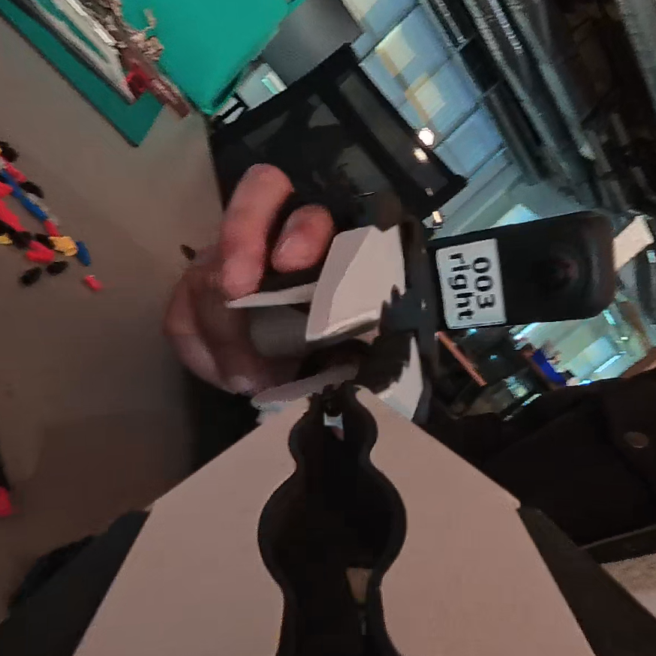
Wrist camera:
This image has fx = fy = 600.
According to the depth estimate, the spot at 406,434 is eleven centimetres from the camera.
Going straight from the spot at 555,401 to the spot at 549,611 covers thirty-six centimetres.
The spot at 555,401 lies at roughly forty-one centimetres from the camera.
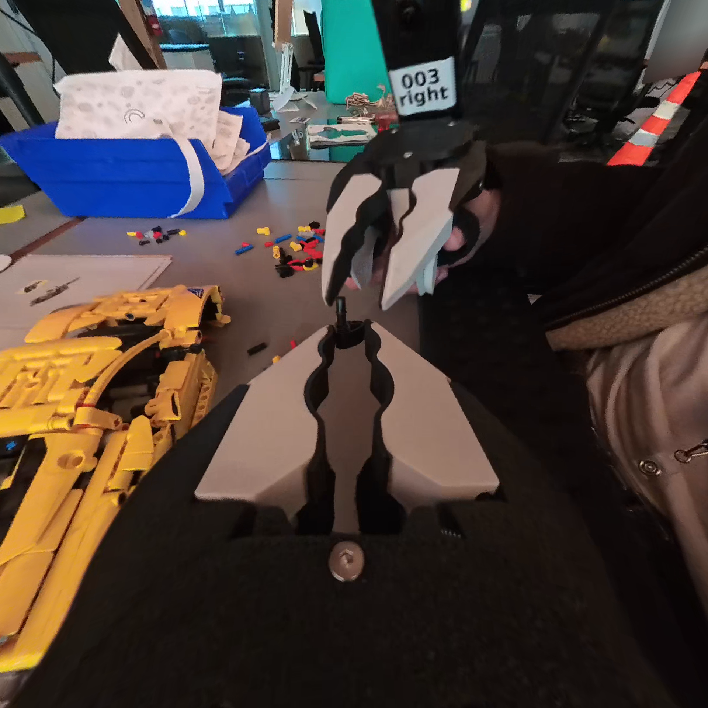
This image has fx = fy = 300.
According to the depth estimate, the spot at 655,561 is sixteen centimetres from the camera.
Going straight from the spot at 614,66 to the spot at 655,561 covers three hundred thirty-two centimetres.
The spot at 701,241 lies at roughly eighteen centimetres from the camera.
